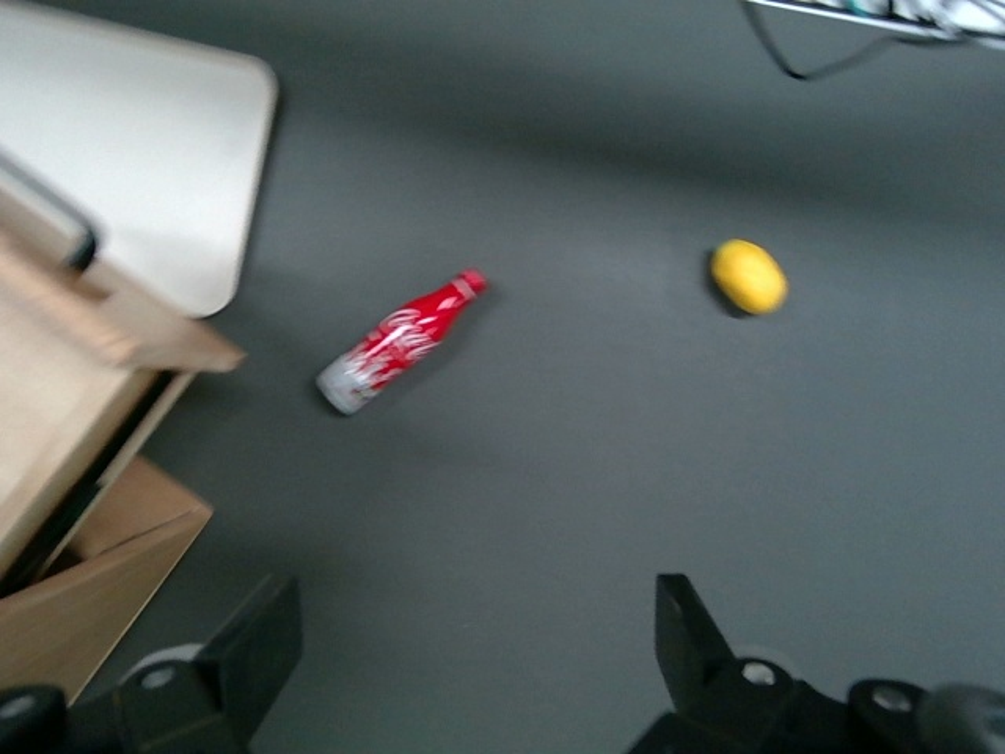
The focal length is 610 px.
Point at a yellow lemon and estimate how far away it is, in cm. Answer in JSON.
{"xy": [749, 275], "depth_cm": 60.8}
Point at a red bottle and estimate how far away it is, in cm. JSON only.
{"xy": [402, 341], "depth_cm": 58.4}
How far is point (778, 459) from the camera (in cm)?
65.7
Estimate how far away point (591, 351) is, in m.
0.644
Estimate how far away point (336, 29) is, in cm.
62.2
